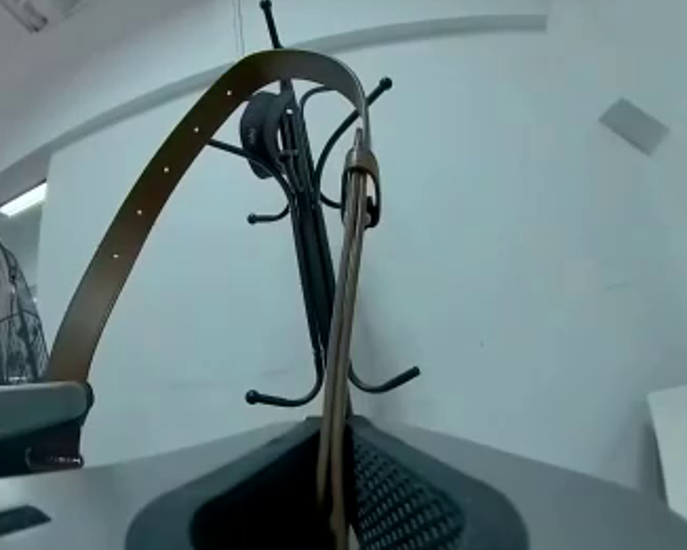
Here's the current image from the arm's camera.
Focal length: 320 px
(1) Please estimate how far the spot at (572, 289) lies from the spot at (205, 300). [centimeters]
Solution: around 111.0 centimeters
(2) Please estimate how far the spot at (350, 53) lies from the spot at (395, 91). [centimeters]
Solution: around 25.2 centimeters
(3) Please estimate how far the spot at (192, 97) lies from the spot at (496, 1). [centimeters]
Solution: around 131.2 centimeters
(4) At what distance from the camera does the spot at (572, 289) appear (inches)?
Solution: around 32.9 inches
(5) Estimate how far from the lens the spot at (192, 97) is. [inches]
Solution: around 42.1 inches
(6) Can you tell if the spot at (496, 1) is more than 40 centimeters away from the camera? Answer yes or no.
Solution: yes
